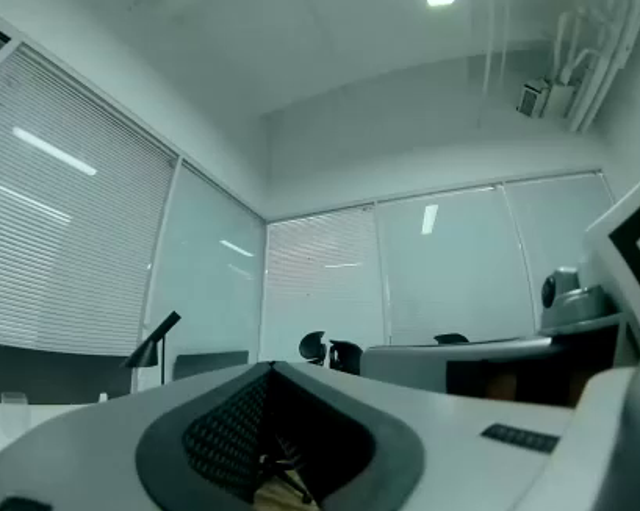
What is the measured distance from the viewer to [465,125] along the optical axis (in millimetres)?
2007

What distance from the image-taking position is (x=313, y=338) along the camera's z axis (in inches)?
61.18

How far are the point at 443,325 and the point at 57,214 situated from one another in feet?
8.254

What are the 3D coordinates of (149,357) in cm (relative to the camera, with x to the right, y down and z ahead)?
(-63.5, 40.7, 71.5)

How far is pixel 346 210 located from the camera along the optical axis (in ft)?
7.345

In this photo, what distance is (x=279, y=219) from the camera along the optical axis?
241.3cm

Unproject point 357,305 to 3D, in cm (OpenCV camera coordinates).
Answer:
(31.8, 41.6, 199.0)

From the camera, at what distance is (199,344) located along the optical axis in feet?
4.700

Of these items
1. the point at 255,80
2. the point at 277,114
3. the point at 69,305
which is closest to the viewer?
the point at 69,305

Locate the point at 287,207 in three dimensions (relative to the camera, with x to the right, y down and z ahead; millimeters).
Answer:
(-330, -504, 2395)

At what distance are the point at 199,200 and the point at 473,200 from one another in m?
2.246

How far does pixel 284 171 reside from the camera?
2521 millimetres

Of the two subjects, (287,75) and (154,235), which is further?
(287,75)

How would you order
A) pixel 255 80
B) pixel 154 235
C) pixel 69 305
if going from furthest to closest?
pixel 255 80
pixel 154 235
pixel 69 305

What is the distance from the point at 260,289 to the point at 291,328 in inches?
19.30

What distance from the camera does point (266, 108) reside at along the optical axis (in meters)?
2.458

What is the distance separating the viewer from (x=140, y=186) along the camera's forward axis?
1102mm

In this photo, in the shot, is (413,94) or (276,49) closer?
(276,49)

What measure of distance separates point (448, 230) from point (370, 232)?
658 millimetres

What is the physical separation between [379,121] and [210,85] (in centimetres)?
171.1

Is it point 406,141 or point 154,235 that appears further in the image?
point 406,141

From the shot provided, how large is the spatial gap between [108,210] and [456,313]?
241.7 centimetres

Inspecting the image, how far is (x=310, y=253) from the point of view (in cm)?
223.2
